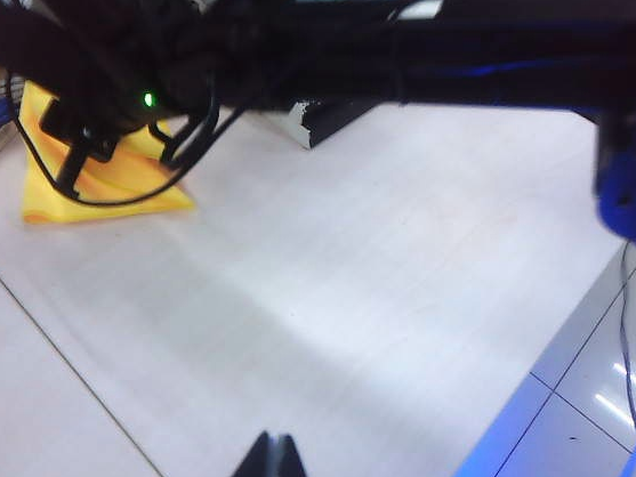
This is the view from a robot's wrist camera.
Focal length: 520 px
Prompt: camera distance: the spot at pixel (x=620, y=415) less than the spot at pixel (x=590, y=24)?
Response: No.

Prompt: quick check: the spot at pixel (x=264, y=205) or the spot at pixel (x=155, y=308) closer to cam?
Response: spot at pixel (x=155, y=308)

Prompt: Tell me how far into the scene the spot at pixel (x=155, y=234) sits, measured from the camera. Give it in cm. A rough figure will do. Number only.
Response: 51

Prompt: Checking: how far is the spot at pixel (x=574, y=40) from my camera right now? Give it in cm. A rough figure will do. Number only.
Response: 23

